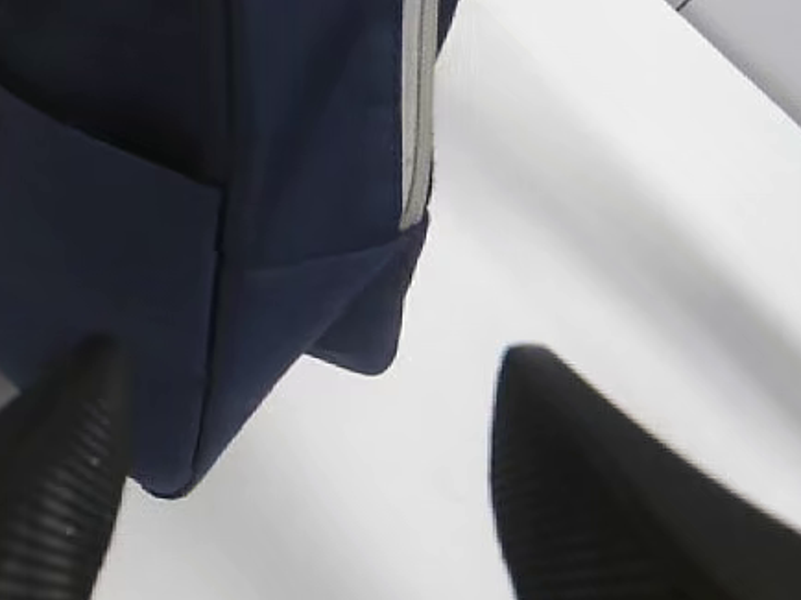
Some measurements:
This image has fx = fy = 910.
Give the along-axis distance from the fingertip plane to the navy-blue fabric lunch bag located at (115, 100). Use centimeters. Round it. Just the number.
11
I'm trying to aim at the navy-blue fabric lunch bag — tell me the sideways and up/down shift. Use centimeters. Round it. Just the number. Positive means left and down.
+5, -2
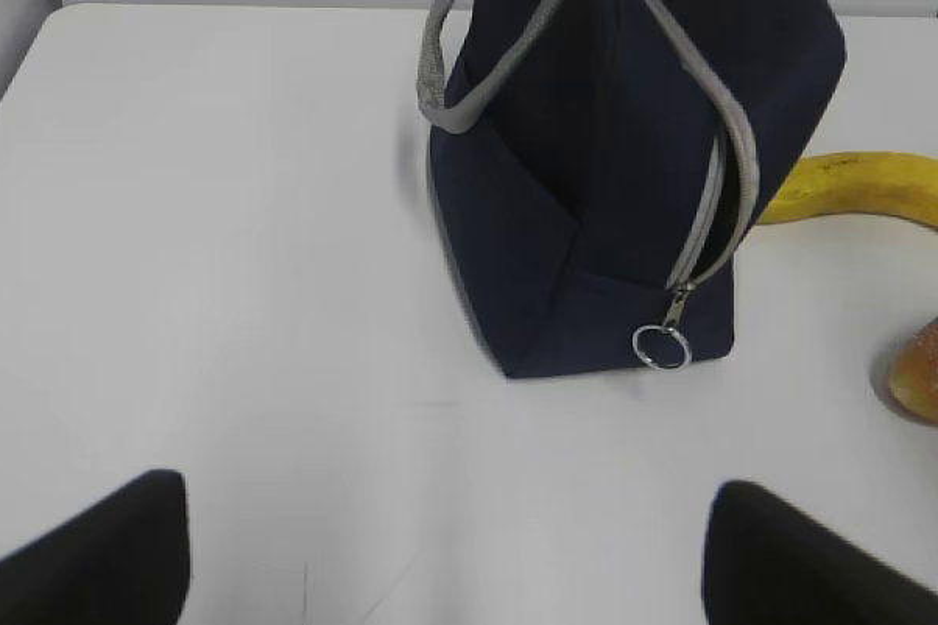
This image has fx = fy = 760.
Give the along-axis distance from the fingertip plane to the navy-blue fabric lunch bag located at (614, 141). Use centimeters. Round it. Just the number.
21
I'm trying to aim at the navy-blue fabric lunch bag — tell me the sideways and up/down shift. Use centimeters. Round it. Just the number. Use signs: + is left and down.
-7, -4
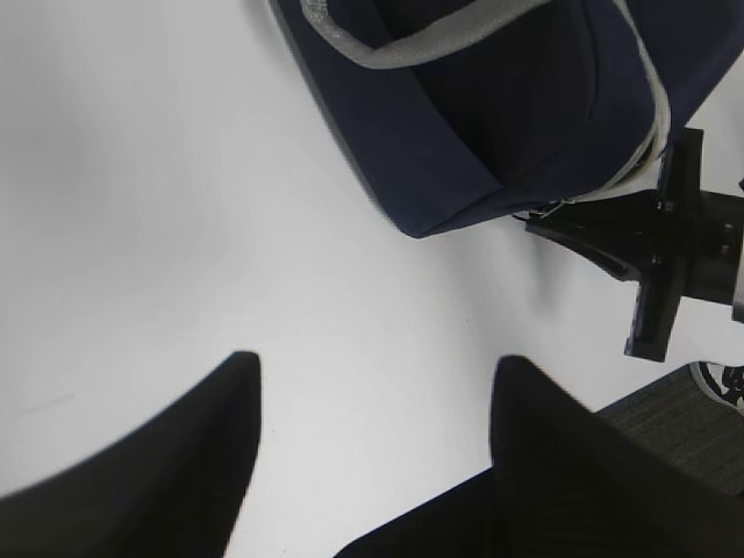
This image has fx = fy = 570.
Give the along-axis distance from the fingertip plane to the grey strap handle located at (481, 18). Use centimeters. Round it. Just the number.
15
I'm trying to aim at the grey strap handle located at (481, 18) — tell me the sideways and up/down shift. Use centimeters. Round it. Just the number. Count left and down as positive.
-4, -8
